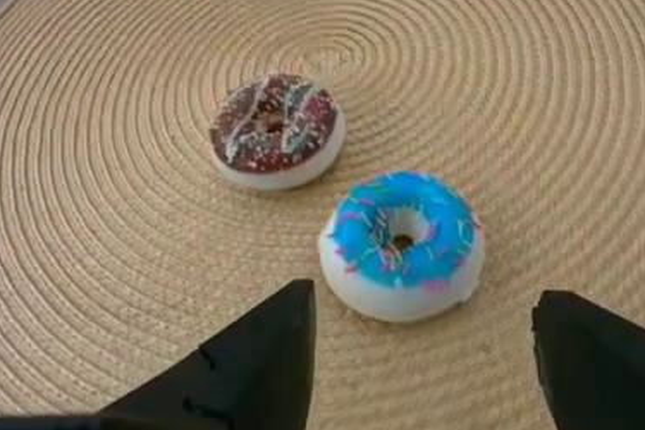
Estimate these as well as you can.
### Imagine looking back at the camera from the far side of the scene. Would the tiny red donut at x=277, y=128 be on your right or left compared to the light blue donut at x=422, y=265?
right

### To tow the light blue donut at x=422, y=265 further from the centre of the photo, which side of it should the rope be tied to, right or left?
right

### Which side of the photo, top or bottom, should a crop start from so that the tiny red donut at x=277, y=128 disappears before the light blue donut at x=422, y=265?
top

